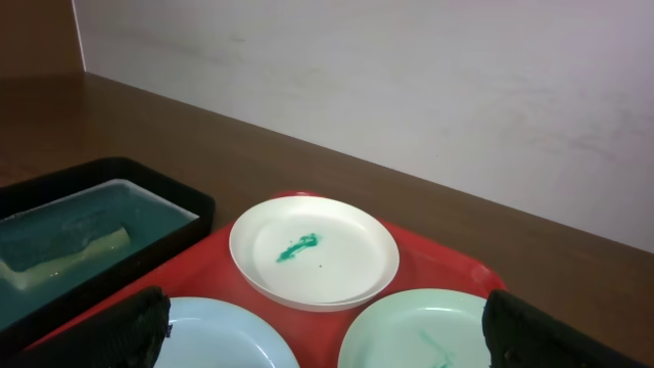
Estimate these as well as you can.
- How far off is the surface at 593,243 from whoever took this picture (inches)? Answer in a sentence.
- Relative to the camera, the surface at 593,243 sits at a depth of 20.2 inches.
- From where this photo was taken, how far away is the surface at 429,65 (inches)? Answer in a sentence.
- From where the picture was taken, the surface at 429,65 is about 22.0 inches away.
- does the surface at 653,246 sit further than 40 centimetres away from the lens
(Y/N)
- Y
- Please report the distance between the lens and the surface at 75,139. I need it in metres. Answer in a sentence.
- The surface at 75,139 sits 0.553 metres from the camera.
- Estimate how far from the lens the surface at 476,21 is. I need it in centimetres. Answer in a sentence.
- The surface at 476,21 sits 50.7 centimetres from the camera.
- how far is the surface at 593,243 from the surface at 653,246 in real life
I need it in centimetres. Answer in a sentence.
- The surface at 593,243 lies at a distance from the surface at 653,246 of about 9.4 centimetres.
